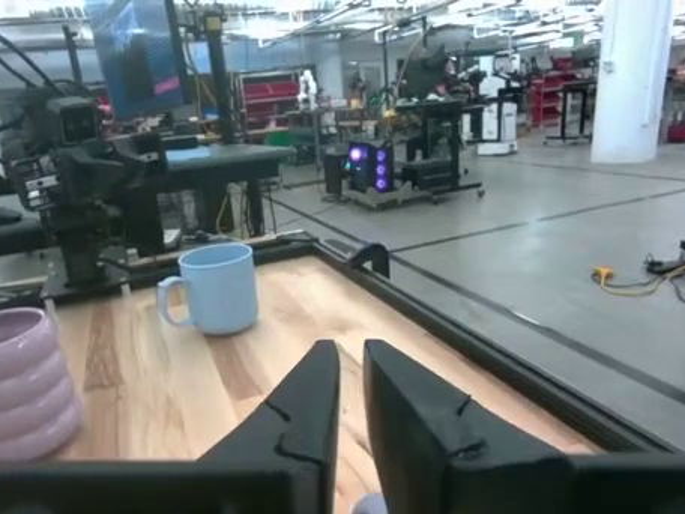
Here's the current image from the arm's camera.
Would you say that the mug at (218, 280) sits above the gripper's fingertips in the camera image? yes
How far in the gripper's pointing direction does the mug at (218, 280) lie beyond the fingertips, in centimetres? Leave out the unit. 40.8
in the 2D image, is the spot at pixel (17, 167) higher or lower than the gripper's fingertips higher
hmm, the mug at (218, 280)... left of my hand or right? left
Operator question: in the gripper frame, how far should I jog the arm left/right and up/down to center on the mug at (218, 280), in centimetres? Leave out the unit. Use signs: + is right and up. -10.5, -14.3
